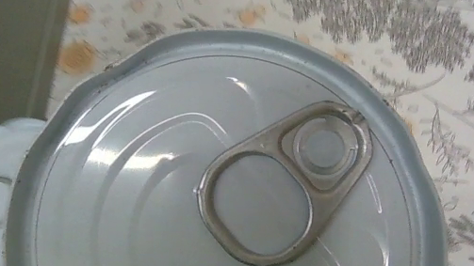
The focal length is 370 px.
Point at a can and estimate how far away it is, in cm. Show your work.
Position in the image: (223, 209)
Edges: (12, 194), (435, 194)
Apparent size = 435 - 12 = 423 px
Real size ≈ 7.5 cm
Distance = focal length × real size / apparent size = 370 × 7.5 / 423 = 6.6 cm
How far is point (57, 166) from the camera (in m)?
0.070
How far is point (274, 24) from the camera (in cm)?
28.4
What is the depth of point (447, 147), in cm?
25.4
